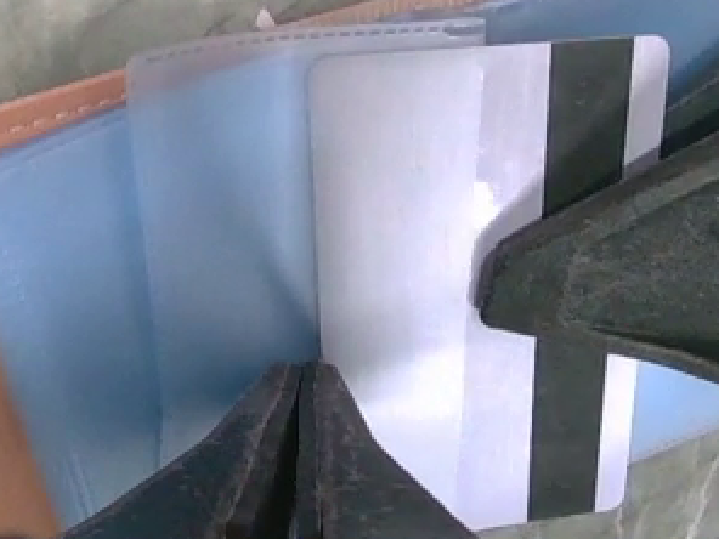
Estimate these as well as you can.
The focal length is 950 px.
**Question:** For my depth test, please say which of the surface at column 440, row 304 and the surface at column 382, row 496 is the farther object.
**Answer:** The surface at column 440, row 304

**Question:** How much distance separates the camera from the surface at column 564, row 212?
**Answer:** Approx. 5.5 inches

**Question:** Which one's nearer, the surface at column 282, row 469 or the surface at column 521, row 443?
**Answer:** The surface at column 282, row 469

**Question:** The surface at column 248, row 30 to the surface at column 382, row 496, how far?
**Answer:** Approx. 2.9 inches

